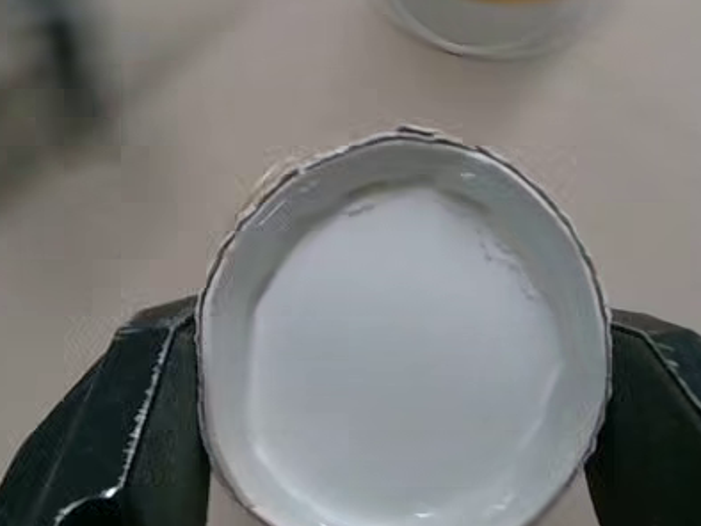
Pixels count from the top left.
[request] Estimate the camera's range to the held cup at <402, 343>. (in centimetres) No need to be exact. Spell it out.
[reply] nine centimetres
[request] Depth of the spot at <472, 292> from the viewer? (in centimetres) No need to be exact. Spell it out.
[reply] nine centimetres
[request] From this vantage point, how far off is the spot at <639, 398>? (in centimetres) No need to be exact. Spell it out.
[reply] eight centimetres
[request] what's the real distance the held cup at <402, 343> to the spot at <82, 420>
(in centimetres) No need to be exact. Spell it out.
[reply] four centimetres
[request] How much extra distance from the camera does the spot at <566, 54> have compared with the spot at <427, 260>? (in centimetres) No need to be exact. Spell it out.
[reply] fourteen centimetres
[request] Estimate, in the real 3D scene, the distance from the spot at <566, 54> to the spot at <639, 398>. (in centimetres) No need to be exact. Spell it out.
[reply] seventeen centimetres
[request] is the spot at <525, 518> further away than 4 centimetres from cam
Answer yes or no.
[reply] yes
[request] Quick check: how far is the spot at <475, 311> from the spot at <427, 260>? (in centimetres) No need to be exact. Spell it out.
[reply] one centimetre
